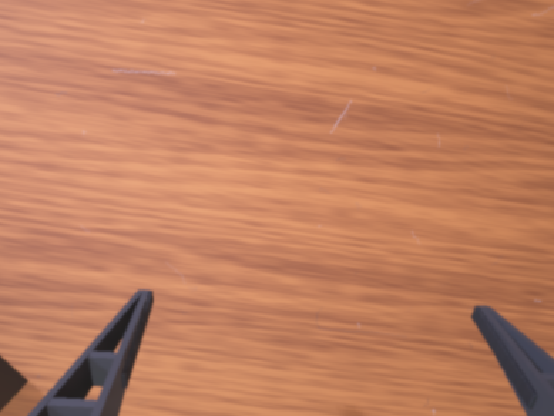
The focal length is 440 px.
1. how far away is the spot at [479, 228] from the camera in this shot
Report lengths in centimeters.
The depth is 19.4cm.
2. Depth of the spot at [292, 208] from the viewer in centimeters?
Somewhere near 18.3cm.
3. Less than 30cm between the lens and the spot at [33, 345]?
Yes
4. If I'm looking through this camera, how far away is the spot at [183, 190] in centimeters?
17.7cm from the camera.
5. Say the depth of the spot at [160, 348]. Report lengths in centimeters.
Estimated at 17.7cm.
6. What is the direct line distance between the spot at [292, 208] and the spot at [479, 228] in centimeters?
The distance is about 8.0cm.
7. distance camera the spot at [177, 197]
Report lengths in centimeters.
About 17.7cm from the camera.
